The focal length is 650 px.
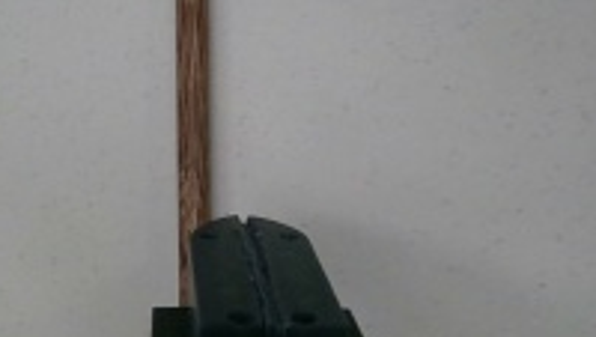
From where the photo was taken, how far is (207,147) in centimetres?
12.4

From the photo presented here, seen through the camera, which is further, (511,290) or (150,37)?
(150,37)

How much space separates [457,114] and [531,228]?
2.3 cm

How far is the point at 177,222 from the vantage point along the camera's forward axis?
0.120 meters

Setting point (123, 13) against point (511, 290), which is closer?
point (511, 290)

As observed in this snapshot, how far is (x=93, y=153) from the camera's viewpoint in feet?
0.413

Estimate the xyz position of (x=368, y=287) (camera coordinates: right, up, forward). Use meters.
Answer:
(0.011, -0.020, 0.112)

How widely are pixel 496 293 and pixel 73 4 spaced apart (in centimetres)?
10.2

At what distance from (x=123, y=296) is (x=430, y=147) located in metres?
0.061

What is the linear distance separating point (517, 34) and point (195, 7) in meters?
0.060

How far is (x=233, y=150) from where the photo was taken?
123 mm

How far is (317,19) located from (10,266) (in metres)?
0.077

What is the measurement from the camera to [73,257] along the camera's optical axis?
119 mm

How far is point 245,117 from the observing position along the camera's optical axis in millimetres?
125

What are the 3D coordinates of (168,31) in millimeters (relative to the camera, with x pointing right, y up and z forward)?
(-27, 28, 133)

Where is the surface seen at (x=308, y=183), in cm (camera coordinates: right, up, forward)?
(0.1, -0.3, 12.0)

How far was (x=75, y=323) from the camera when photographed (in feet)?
0.378

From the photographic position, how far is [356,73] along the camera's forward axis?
0.125m

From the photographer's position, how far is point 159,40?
5.21 inches

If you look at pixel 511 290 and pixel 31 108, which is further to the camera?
pixel 31 108

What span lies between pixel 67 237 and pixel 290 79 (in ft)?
0.173
